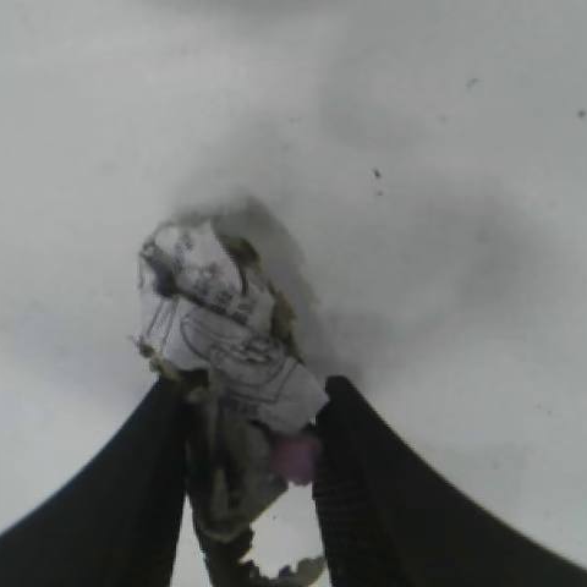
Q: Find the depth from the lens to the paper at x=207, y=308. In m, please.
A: 0.099 meters
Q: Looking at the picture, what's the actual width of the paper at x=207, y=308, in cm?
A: 1.9 centimeters
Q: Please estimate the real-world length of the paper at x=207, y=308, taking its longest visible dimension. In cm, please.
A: 4.2 centimeters
